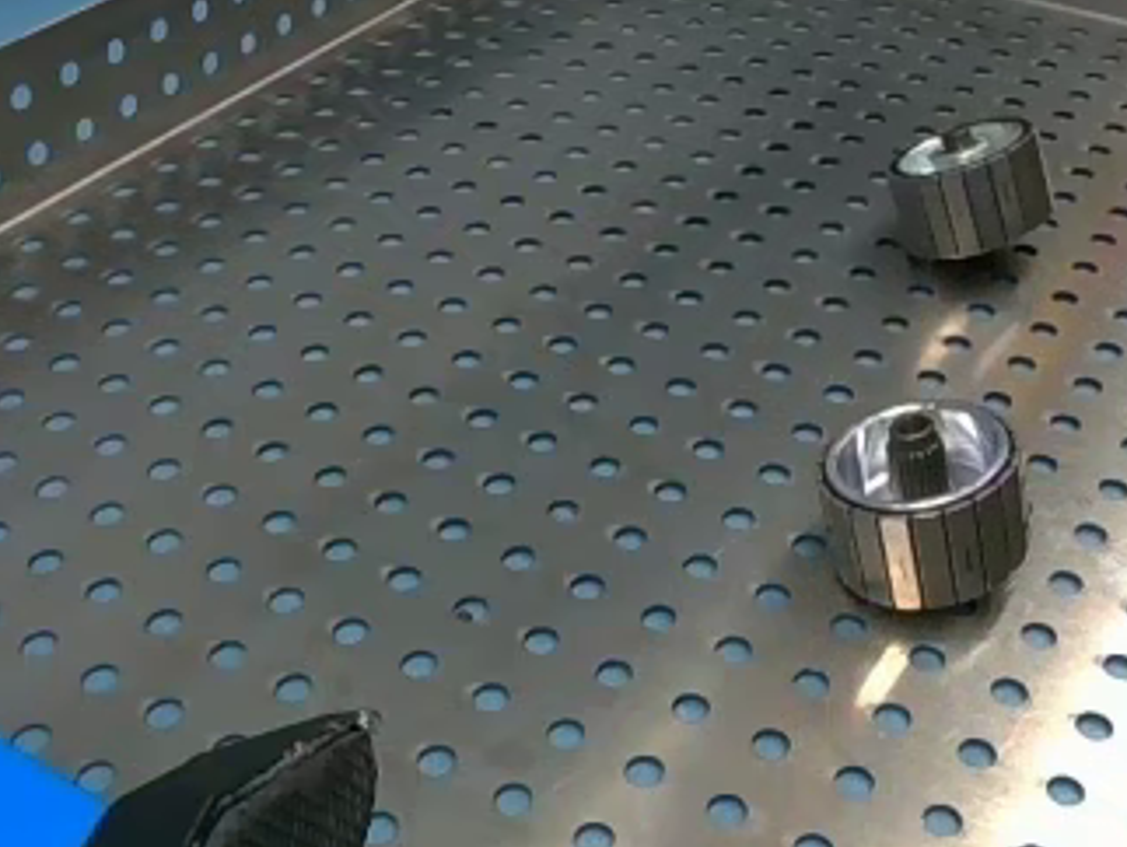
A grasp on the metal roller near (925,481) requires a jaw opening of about 3.3 cm.
